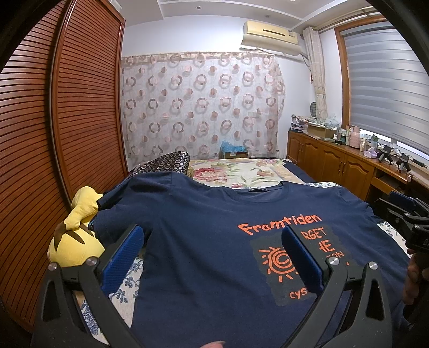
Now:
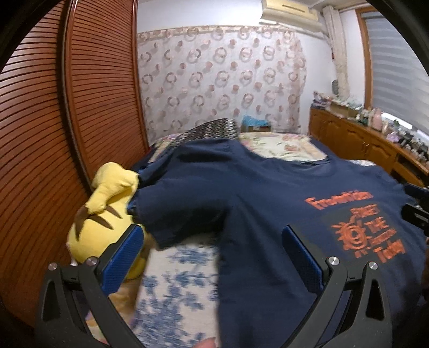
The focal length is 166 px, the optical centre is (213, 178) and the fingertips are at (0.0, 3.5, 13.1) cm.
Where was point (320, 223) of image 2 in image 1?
[247, 247]
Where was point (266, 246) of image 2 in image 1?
[180, 262]
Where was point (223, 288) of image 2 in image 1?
[141, 288]
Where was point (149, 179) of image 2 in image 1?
[105, 204]
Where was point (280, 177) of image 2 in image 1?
[219, 204]
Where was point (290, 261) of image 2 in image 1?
[202, 277]
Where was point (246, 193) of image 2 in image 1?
[173, 219]
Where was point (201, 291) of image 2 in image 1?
[129, 290]
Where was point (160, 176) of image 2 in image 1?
[116, 202]
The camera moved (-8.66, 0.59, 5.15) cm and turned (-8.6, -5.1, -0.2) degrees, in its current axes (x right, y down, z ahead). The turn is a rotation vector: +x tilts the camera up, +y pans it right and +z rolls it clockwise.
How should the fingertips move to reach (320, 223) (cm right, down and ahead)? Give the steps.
In image 1: (247, 247)
Lens distortion: too large to triangulate
Estimated depth: about 20.2 cm
Right of the camera: about 16.0 cm
Down from the camera: about 6.7 cm
Offset = (right, down, depth) - fingertips = (16.0, 6.7, 20.2) - (0.0, 3.5, 13.1) = (16.0, 3.2, 7.1) cm
Between the fingers? no
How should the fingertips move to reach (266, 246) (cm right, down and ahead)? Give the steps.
In image 1: (180, 262)
Lens distortion: too large to triangulate
Estimated depth: about 17.4 cm
Right of the camera: about 6.2 cm
Down from the camera: about 7.9 cm
Offset = (right, down, depth) - fingertips = (6.2, 7.9, 17.4) - (0.0, 3.5, 13.1) = (6.2, 4.4, 4.3) cm
Between the fingers? no
